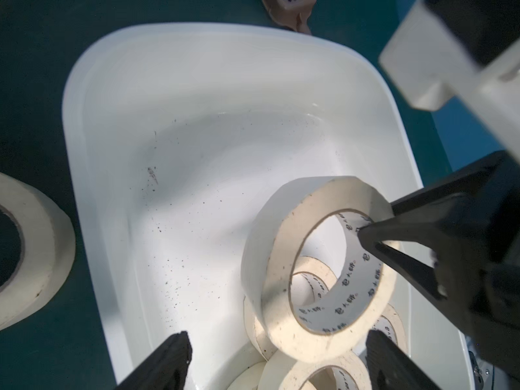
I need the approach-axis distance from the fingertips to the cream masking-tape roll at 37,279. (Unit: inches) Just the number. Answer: 2.0
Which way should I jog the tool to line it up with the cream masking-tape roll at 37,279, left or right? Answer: left
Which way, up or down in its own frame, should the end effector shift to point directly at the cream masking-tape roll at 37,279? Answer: down
